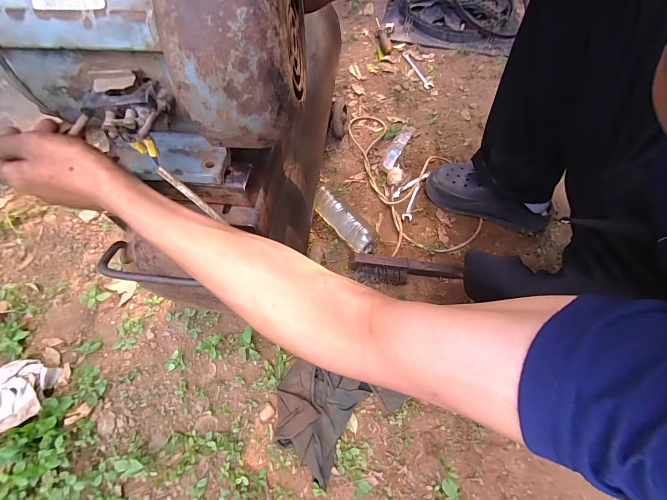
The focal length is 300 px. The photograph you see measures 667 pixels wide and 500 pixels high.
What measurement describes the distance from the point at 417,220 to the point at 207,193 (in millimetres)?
502

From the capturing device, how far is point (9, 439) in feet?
1.518

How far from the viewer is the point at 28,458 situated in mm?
466

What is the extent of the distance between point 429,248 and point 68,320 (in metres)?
0.738

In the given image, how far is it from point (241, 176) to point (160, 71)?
111 mm

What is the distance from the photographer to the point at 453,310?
0.189m

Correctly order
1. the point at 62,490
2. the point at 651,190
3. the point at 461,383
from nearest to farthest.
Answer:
the point at 461,383
the point at 651,190
the point at 62,490

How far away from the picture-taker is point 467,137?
82.7 cm

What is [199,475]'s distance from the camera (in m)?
0.475

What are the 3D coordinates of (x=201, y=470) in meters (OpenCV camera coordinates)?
(-0.208, 0.348, 0.478)

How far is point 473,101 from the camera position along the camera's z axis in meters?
0.892

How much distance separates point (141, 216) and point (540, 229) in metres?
0.735

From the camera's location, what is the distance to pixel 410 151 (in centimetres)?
80.2

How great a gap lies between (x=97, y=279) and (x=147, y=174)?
1.512 ft

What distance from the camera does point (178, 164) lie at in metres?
0.300

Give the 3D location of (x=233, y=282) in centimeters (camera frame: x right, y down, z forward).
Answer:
(-7.6, 2.5, 23.1)

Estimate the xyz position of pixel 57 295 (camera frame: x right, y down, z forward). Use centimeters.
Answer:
(-55.5, 9.1, 60.9)

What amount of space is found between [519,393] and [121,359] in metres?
0.636

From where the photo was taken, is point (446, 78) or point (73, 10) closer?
point (73, 10)

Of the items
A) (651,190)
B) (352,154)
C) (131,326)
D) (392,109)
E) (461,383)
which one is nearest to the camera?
(461,383)

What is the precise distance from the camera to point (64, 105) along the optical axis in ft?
0.811

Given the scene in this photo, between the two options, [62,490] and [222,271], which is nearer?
[222,271]

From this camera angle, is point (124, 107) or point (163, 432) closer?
point (124, 107)
